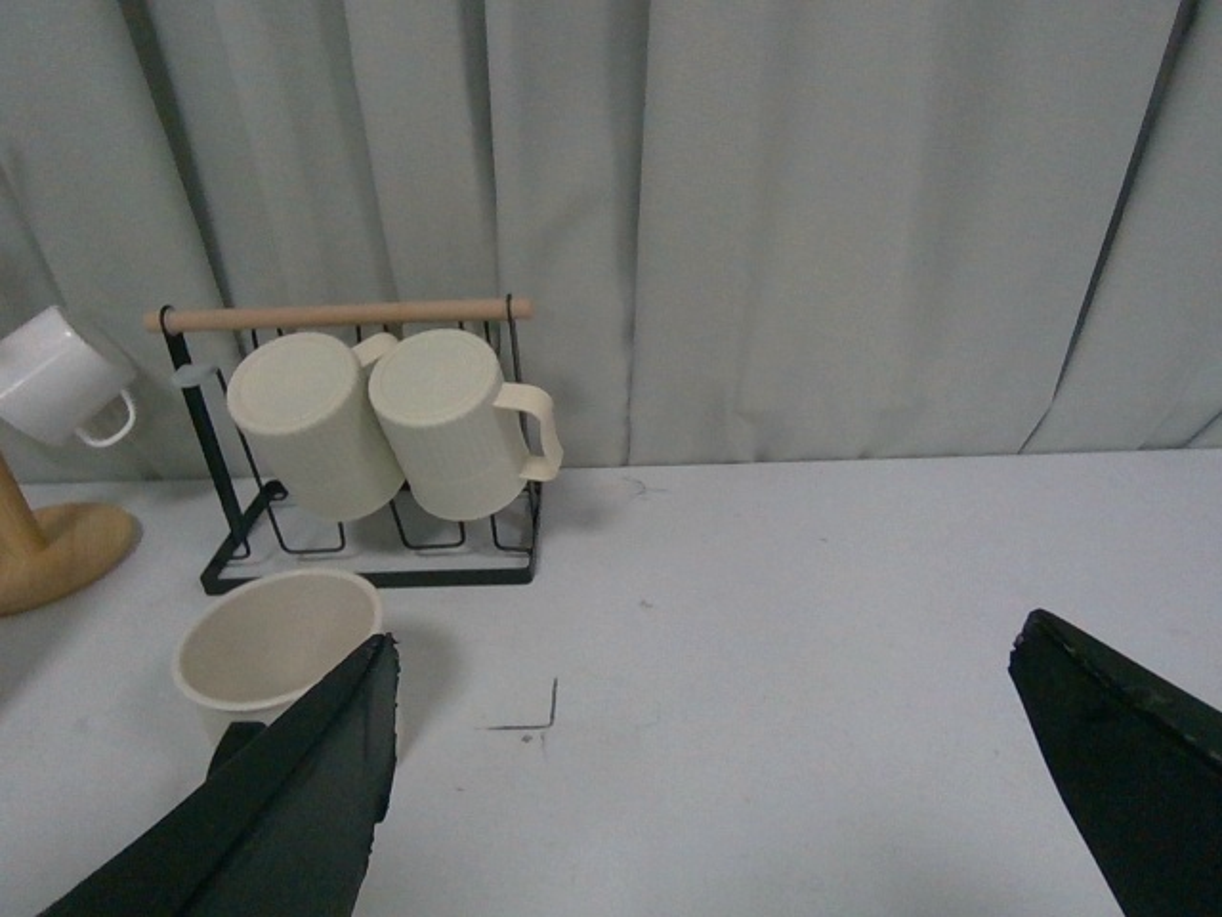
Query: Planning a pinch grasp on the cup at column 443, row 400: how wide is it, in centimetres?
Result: Maybe 8.7 cm.
